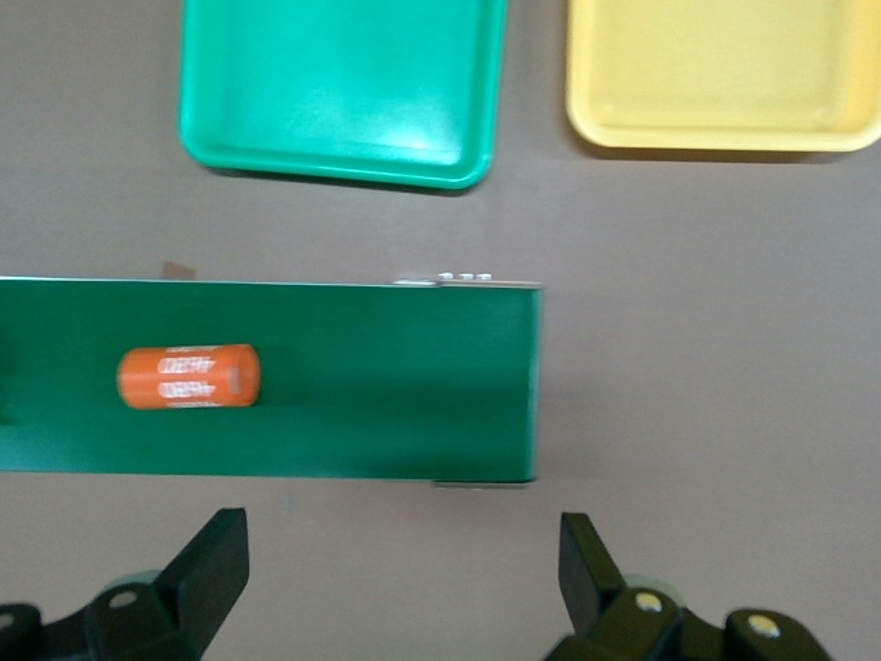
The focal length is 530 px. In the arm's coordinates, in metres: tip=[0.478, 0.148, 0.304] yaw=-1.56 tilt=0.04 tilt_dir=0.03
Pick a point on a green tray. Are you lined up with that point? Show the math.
Green tray: at (395, 382)
Where the gripper would land: (427, 388)
Error right in the image: about -0.024 m
Error up in the image: about 0.005 m
Image right, in the arm's axes = (cos(yaw), sin(yaw)) = (cos(-1.56), sin(-1.56)) = (0.011, -1.000)
Image up, in the arm's axes = (-sin(yaw), cos(yaw)) = (1.000, 0.011)
Move = error right * image right + error up * image up = -0.024 * (0.011, -1.000) + 0.005 * (1.000, 0.011) = (0.005, 0.024) m
Target = tip + move = (0.478, 0.148) + (0.005, 0.024) = (0.483, 0.172) m
Length of the move = sqrt(0.005^2 + 0.024^2) = 0.025 m
Lined up (within 0.02 m)? 0.025 >= 0.02, so no
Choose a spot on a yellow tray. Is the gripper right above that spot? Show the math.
Yellow tray: at (671, 75)
Where the gripper would land: (427, 388)
Error right in the image: about 0.208 m
Error up in the image: about 0.253 m
Image right, in the arm's axes = (cos(yaw), sin(yaw)) = (cos(-1.56), sin(-1.56)) = (0.011, -1.000)
Image up, in the arm's axes = (-sin(yaw), cos(yaw)) = (1.000, 0.011)
Move = error right * image right + error up * image up = 0.208 * (0.011, -1.000) + 0.253 * (1.000, 0.011) = (0.255, -0.205) m
Target = tip + move = (0.478, 0.148) + (0.255, -0.205) = (0.733, -0.057) m
Length of the move = sqrt(0.255^2 + (-0.205)^2) = 0.327 m
Lined up (within 0.02 m)? 0.327 >= 0.02, so no
